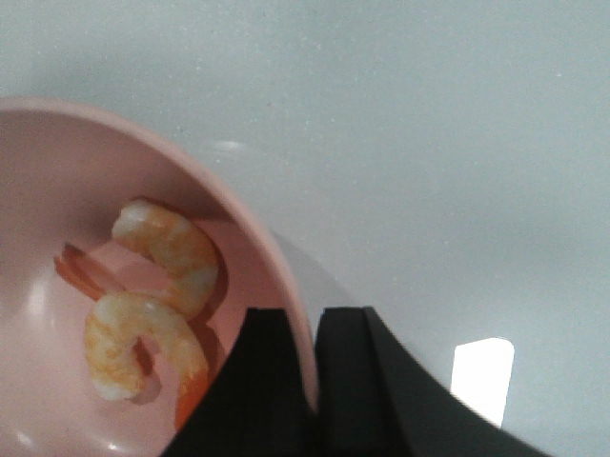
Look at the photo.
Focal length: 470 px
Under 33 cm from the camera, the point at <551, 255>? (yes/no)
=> Yes.
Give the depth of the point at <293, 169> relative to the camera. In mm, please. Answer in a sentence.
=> In this image, the depth of the point at <293, 169> is roughly 155 mm.
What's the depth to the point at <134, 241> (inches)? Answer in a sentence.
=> From where the picture was taken, the point at <134, 241> is about 5.6 in away.
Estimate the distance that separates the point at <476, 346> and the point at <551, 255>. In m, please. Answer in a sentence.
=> From the point at <476, 346> to the point at <551, 255> it is 0.037 m.
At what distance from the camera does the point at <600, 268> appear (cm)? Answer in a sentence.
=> From where the picture was taken, the point at <600, 268> is about 14.4 cm away.
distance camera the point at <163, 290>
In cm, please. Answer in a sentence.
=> The point at <163, 290> sits 14.9 cm from the camera.
